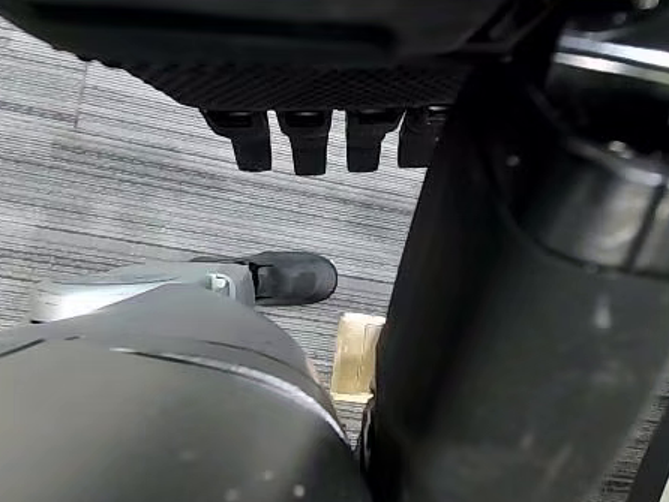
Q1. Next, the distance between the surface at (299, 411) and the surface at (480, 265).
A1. About 51 mm apart.

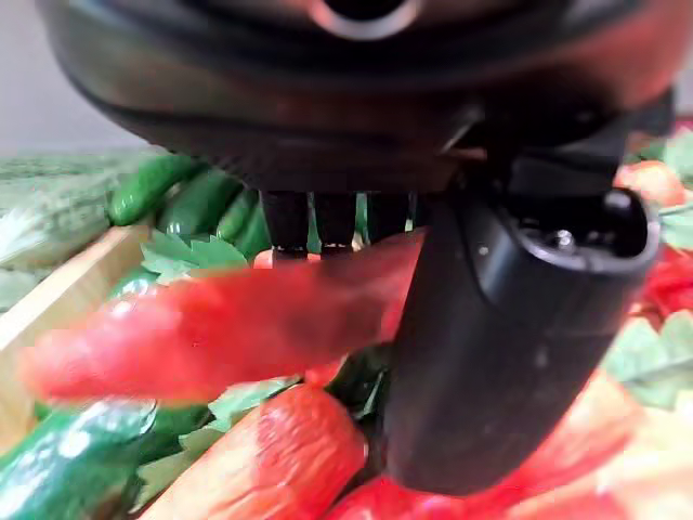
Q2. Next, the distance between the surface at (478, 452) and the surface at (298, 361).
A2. About 47 mm apart.

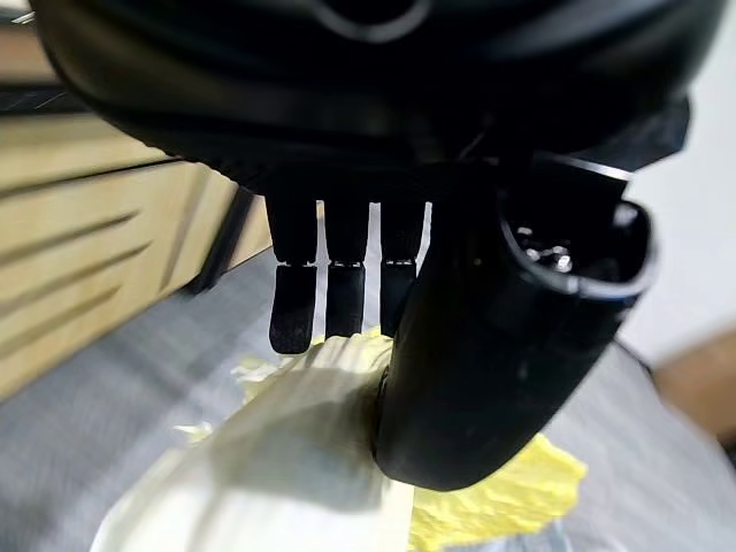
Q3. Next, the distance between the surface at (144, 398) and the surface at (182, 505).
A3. About 783 mm apart.

